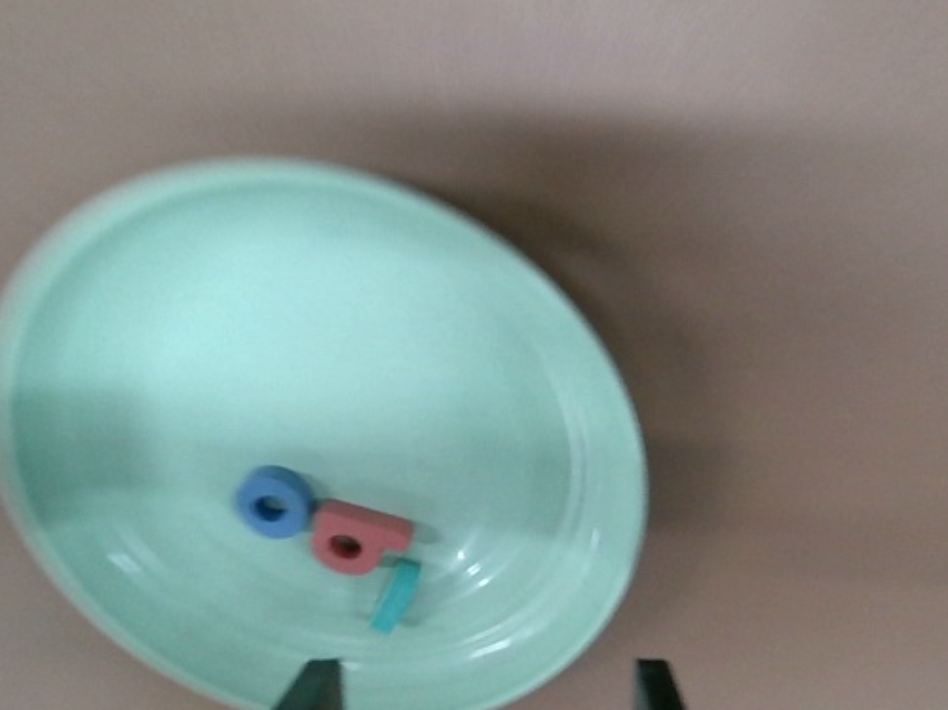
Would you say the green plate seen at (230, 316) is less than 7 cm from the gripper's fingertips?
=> no
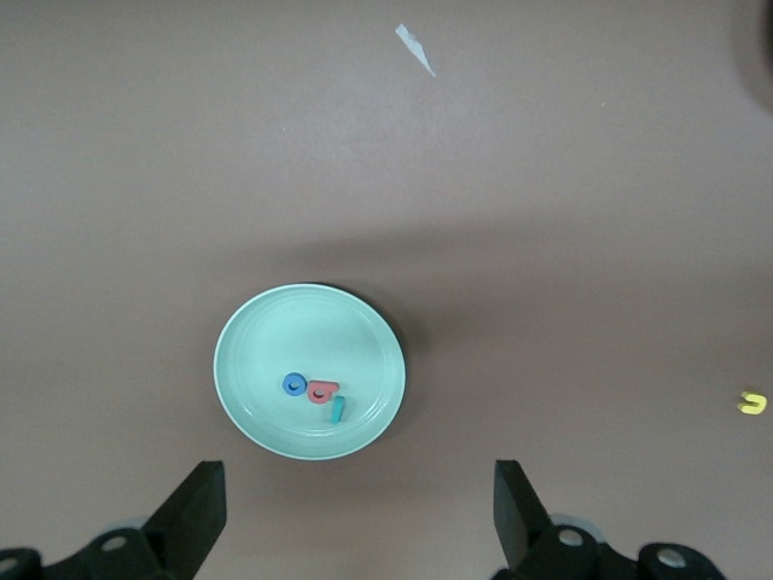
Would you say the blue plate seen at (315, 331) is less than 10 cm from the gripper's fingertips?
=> no
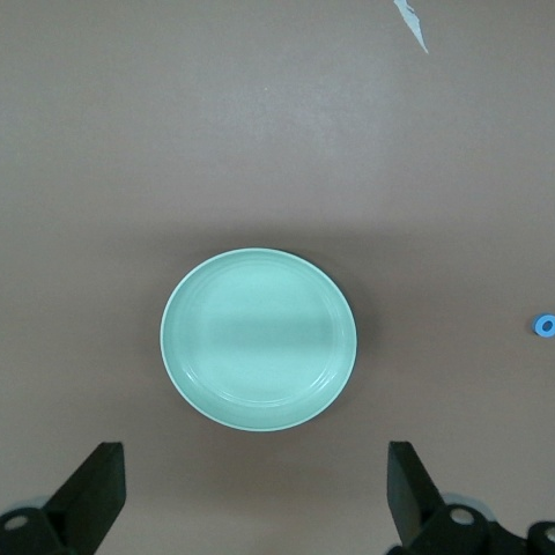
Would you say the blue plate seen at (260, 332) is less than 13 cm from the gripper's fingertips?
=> no
